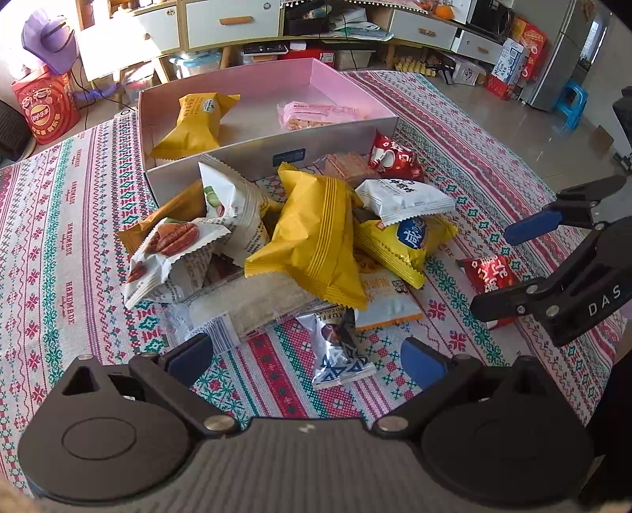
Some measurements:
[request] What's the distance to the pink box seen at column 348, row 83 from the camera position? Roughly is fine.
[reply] 312mm
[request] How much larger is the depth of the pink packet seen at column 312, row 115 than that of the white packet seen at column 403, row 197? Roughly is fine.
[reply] 84mm
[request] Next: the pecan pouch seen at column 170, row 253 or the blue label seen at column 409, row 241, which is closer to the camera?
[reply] The pecan pouch
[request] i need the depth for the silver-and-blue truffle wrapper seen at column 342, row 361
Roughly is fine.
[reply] 165mm
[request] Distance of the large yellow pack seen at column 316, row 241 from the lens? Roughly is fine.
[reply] 165mm
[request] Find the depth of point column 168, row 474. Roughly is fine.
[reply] 40mm
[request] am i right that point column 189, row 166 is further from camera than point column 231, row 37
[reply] Nope
